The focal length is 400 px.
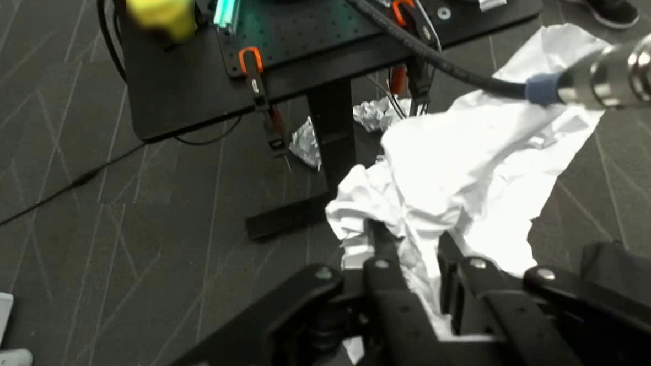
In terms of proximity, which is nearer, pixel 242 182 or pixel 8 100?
pixel 242 182

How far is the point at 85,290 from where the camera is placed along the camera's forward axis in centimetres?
122.3

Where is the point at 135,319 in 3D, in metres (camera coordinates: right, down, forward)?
(-0.548, 0.396, 1.171)

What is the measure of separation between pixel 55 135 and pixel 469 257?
168.5 cm

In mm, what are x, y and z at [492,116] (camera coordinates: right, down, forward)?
(60, -24, 146)

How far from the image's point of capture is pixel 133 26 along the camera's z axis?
2.072ft

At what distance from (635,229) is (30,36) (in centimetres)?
226.4

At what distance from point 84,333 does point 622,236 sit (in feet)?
5.13

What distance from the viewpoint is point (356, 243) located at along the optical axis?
15.9 cm

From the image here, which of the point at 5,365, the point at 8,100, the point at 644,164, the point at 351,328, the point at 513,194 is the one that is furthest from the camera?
the point at 8,100

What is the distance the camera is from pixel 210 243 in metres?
1.24

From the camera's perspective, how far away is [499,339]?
0.09m

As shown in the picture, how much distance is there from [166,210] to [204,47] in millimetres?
828

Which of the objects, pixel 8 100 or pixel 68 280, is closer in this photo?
pixel 68 280

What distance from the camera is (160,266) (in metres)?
1.23

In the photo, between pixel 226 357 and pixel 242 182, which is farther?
pixel 242 182

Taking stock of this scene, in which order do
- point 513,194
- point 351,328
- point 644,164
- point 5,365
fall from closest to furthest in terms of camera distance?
point 351,328, point 513,194, point 5,365, point 644,164

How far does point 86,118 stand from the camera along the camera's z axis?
1479 millimetres

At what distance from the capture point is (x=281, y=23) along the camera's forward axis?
589 mm

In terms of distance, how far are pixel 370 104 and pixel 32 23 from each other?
1.45 metres

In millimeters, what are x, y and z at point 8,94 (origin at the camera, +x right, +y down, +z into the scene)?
(-1199, -335, 1562)

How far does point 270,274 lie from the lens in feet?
3.88

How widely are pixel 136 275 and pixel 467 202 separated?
4.180 feet
